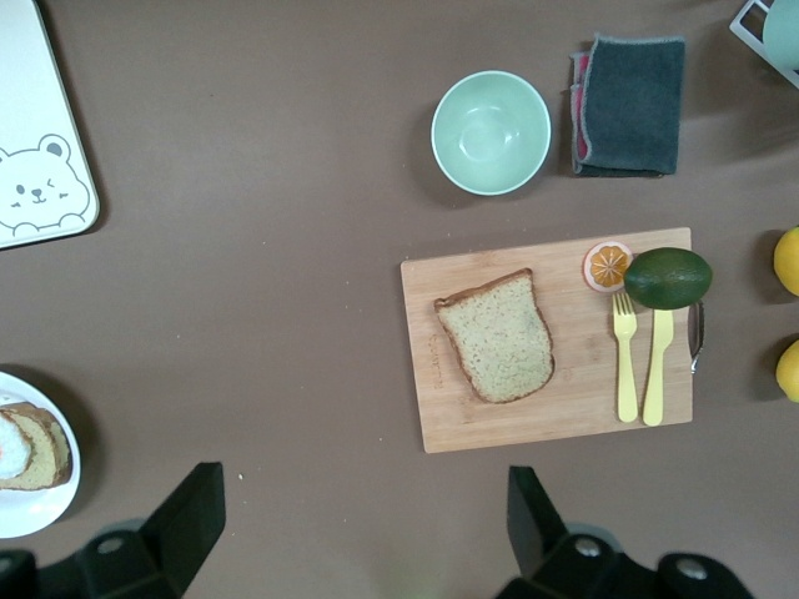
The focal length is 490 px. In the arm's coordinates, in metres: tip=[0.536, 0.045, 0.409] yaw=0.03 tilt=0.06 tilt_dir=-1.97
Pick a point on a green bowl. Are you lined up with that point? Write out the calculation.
Green bowl: pixel (492, 130)
Where the gripper would land: (398, 294)
Offset right in the picture ~ 0.104 m
Offset up in the picture ~ 0.180 m
Picture right, in the arm's axes = (cos(yaw), sin(yaw)) = (cos(0.03), sin(0.03)) = (1.000, 0.030)
Picture up, in the arm's axes = (-sin(yaw), cos(yaw)) = (-0.030, 1.000)
Move = offset right * picture right + offset up * picture up = 0.104 * (1.000, 0.030) + 0.180 * (-0.030, 1.000) = (0.099, 0.183) m
New position = tip + move = (0.536, 0.045) + (0.099, 0.183) = (0.635, 0.228) m
Distance to move = sqrt(0.099**2 + 0.183**2) = 0.208 m
Lined up (within 0.02 m)? 0.208 >= 0.02, so no
